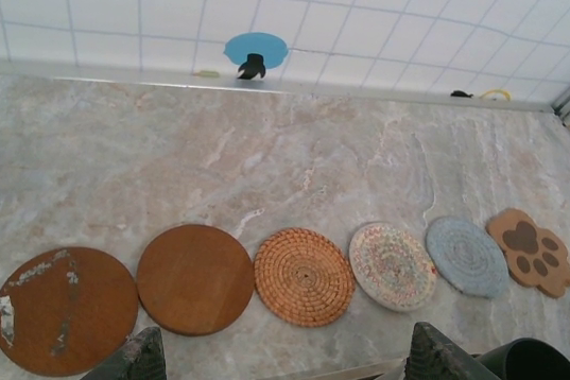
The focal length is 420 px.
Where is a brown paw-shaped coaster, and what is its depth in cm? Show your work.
Position in the image: (535, 254)
Edge pixels: (510, 209), (558, 297)
Size in the image = √((558 − 510)² + (297 − 209)²) = 100 px
Real size ≈ 12.6 cm
Depth = focal length × real size / size in the image = 420 × 12.6 / 100 = 52.9 cm
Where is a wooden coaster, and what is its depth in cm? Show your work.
Position in the image: (195, 271)
Edge pixels: (137, 279), (253, 279)
Size in the image = 253 − 137 = 116 px
Real size ≈ 10.6 cm
Depth = focal length × real size / size in the image = 420 × 10.6 / 116 = 38.4 cm
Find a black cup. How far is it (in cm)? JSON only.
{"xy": [538, 372], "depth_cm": 35.2}
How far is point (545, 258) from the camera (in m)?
0.533
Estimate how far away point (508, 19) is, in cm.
62.5
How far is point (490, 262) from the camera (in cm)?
50.2
